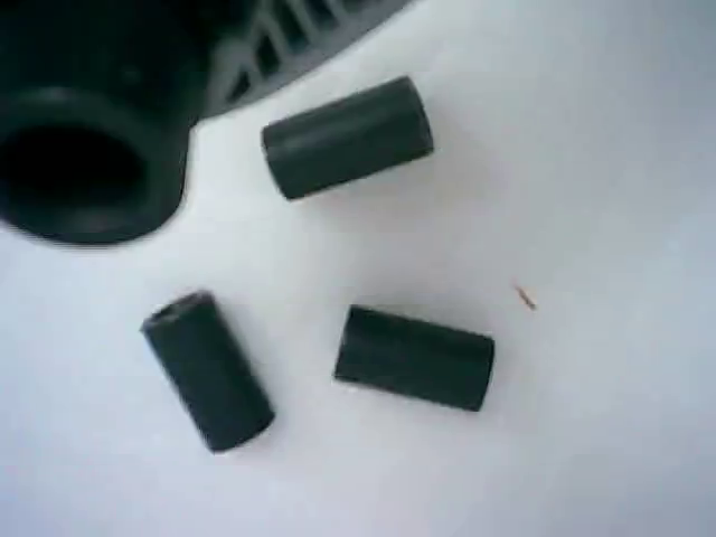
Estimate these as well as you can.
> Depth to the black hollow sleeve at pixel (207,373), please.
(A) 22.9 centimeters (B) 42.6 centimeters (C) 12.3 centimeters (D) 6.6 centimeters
A
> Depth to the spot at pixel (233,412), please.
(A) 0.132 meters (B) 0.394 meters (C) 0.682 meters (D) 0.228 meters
D
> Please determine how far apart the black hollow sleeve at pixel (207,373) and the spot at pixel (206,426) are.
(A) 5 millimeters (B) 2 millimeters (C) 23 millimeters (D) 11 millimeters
C
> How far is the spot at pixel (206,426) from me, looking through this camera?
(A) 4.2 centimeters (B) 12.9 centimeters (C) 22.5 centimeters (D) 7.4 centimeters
C
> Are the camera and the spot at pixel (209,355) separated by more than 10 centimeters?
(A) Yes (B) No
A
